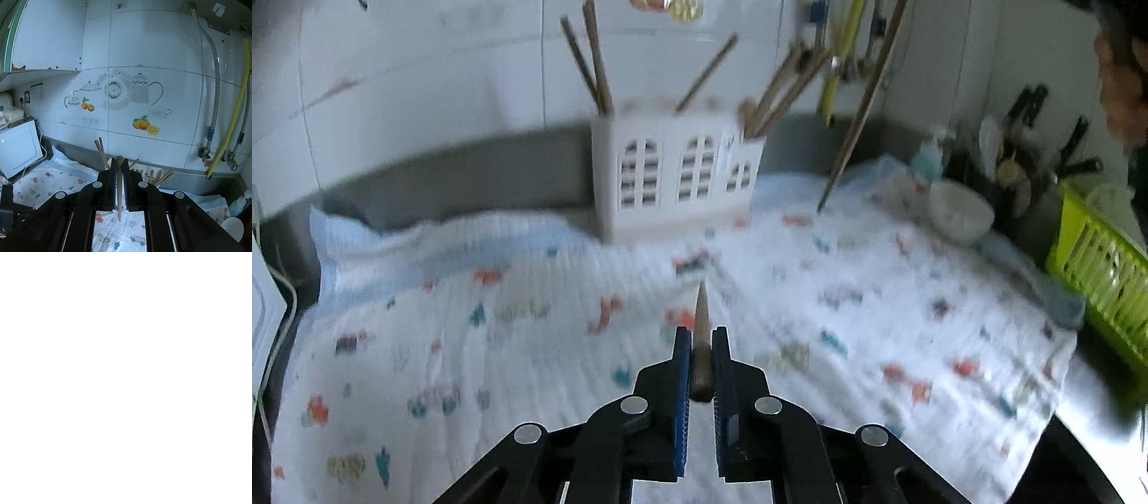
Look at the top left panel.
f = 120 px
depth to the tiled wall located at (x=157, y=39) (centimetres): 31
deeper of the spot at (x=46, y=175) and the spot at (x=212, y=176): spot at (x=46, y=175)
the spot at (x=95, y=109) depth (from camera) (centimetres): 46
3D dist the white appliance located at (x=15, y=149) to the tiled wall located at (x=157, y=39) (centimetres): 79
